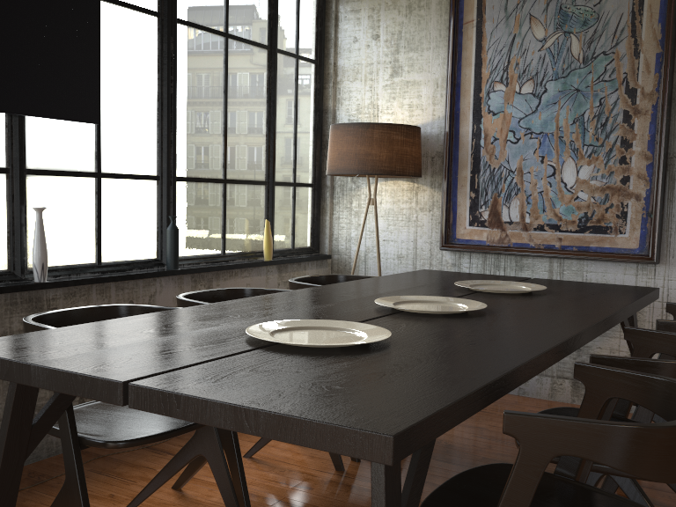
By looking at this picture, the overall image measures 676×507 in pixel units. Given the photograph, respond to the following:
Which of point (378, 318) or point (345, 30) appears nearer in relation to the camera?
point (378, 318)

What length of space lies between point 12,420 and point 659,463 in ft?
6.55

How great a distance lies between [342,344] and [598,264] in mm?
3673

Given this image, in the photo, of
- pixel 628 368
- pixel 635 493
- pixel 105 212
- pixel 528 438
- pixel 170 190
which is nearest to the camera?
pixel 528 438

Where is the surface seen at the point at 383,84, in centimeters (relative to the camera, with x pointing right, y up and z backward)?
(38, 140, -654)

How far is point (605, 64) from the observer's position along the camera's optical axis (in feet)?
18.3

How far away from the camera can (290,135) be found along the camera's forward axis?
6.41 meters

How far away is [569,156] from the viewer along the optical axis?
5729 mm

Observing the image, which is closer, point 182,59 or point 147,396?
point 147,396

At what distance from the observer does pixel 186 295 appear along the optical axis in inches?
158

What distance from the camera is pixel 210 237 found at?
563 centimetres

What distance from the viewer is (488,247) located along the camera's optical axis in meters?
5.99

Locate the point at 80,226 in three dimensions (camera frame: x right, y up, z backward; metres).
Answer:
(-1.51, 0.16, -4.61)

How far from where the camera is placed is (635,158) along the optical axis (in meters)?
5.50

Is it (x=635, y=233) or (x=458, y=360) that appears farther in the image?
(x=635, y=233)

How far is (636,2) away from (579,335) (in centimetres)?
332

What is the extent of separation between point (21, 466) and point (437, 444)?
9.11 feet

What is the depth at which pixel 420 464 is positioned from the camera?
207 centimetres

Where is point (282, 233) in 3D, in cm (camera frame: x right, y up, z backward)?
(-45, 16, -641)

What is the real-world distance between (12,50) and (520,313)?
2.88 meters

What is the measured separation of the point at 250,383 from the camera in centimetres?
211

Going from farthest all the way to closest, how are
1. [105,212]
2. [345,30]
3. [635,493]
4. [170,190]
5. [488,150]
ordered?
1. [345,30]
2. [488,150]
3. [170,190]
4. [105,212]
5. [635,493]

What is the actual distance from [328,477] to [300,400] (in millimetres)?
2384
